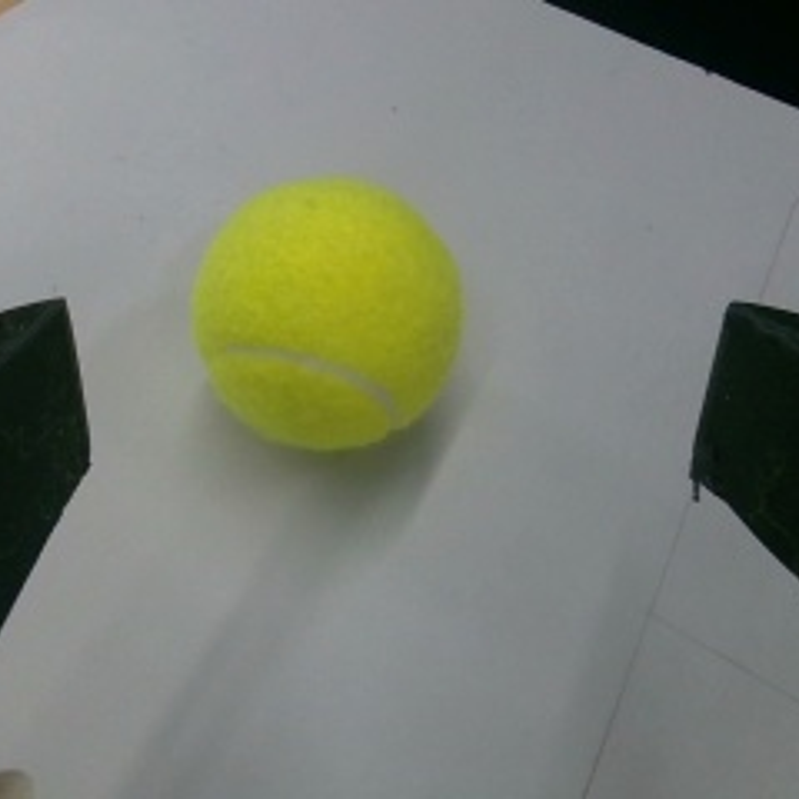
sensor-to-fuzzy yellow-green tennis ball distance (cm):
15.1
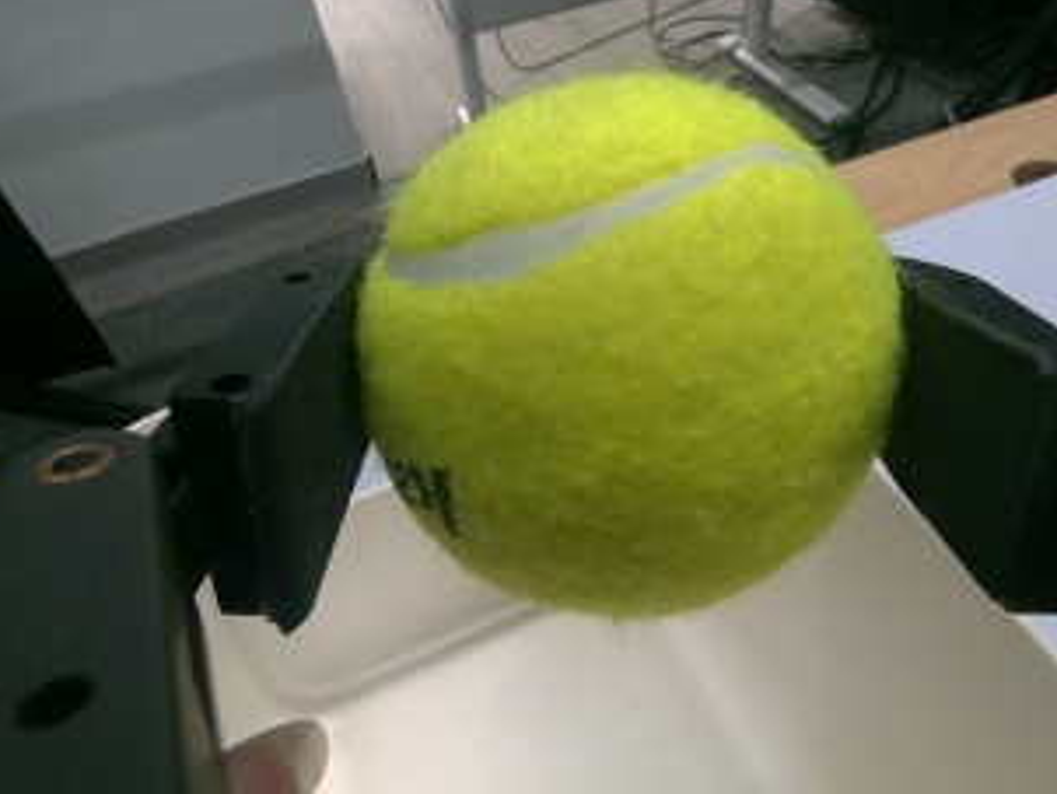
sensor-to-tennis ball distance (cm):
8.0
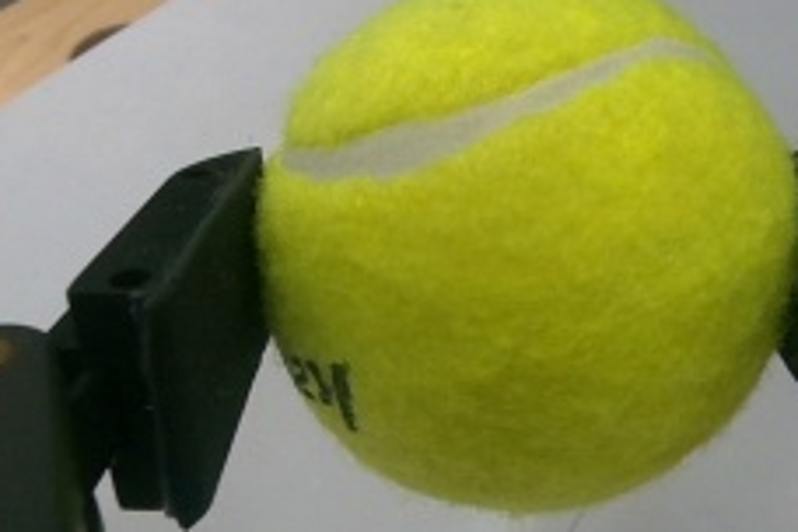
sensor-to-tennis ball distance (cm):
8.0
